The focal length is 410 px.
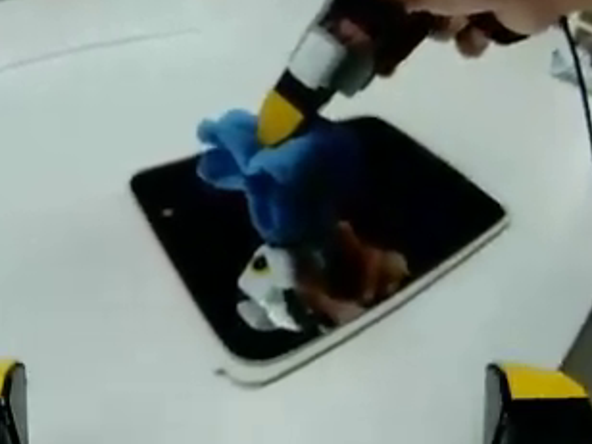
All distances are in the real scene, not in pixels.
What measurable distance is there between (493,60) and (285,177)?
0.627 m

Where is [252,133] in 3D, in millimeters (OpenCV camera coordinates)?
(-29, -60, 270)

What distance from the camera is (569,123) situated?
1.572 feet

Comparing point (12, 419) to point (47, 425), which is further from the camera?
point (47, 425)

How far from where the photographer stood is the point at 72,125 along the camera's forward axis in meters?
0.305

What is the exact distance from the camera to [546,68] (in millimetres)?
718

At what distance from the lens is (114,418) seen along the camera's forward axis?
0.472 ft

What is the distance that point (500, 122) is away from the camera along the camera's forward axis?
42.7cm

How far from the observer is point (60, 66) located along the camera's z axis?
40.3 cm

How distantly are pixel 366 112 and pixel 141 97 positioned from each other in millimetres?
219

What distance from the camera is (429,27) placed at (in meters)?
0.211

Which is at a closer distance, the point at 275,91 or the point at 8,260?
the point at 8,260

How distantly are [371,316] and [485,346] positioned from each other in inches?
2.67

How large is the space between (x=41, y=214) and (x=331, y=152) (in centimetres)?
18.8

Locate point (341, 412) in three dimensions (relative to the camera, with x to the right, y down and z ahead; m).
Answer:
(0.022, 0.083, 0.164)

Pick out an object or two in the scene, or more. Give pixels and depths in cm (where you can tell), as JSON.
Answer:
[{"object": "dark rectangular mirror", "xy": [416, 208]}, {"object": "blue cleaning cloth", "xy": [271, 164], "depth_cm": 23.9}]

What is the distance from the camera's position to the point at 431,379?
0.181m

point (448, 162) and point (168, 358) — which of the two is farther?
point (448, 162)
